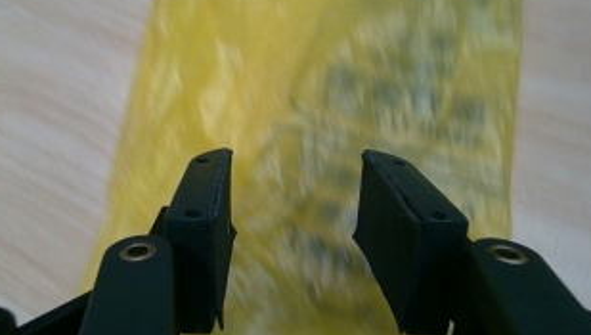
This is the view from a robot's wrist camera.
the surface at x=544, y=205 z-depth: 146 millimeters
the surface at x=199, y=280 z-depth: 72 millimeters
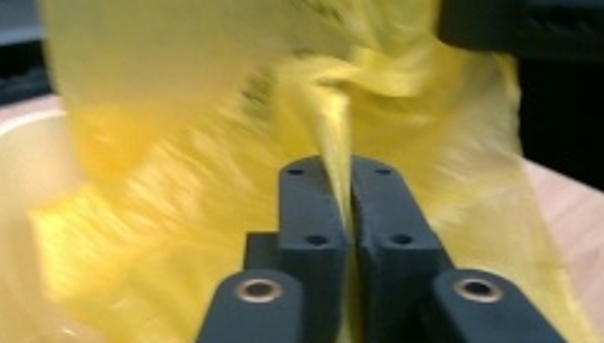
the surface at x=414, y=80 z-depth: 144 millimeters
the surface at x=595, y=52 z-depth: 126 millimeters
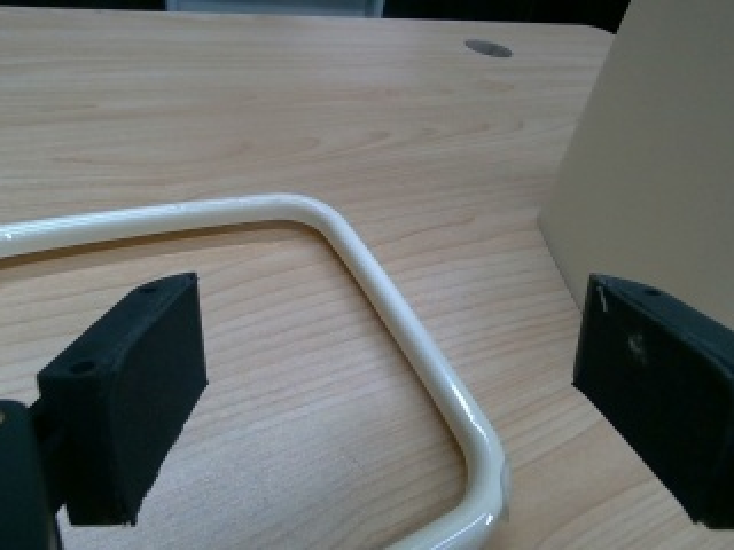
the surface at x=276, y=81 z-depth: 351 millimeters
the surface at x=67, y=452 z-depth: 64 millimeters
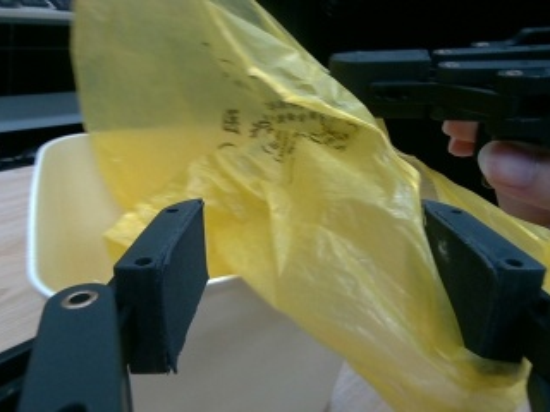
the surface at x=16, y=383 z-depth: 61 millimeters
the surface at x=97, y=313 z-depth: 63 millimeters
